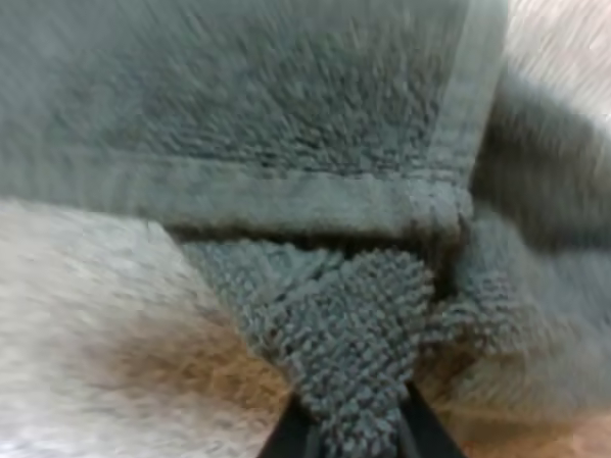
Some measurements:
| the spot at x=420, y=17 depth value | 14.7 centimetres |
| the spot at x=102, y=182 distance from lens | 15.6 centimetres |
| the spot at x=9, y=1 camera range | 15.6 centimetres |
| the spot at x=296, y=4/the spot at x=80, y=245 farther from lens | the spot at x=80, y=245 |
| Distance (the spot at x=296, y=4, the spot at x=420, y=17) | 2.9 centimetres |
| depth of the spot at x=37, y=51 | 16.0 centimetres |
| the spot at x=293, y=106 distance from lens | 14.6 centimetres |
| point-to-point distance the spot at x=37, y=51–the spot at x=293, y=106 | 6.8 centimetres |
